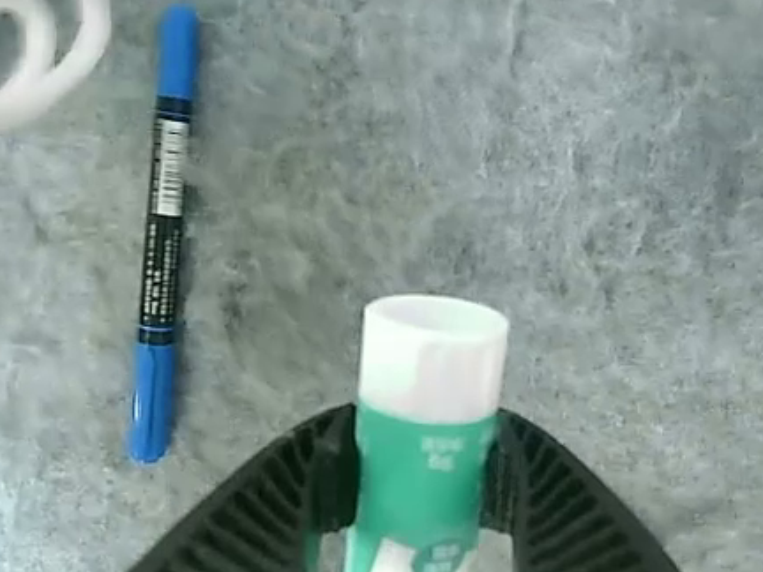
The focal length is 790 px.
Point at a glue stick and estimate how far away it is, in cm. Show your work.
Location: (412, 516)
Endpoints: (357, 509), (479, 519)
Span in the image = sqrt((479 - 357)^2 + (519 - 509)^2) = 122 px
True span: about 1.9 cm
Depth = focal length * true span / span in the image = 790 * 1.9 / 122 = 12.3 cm
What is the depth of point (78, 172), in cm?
25.2
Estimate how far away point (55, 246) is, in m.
0.257
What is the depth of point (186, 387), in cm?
26.0
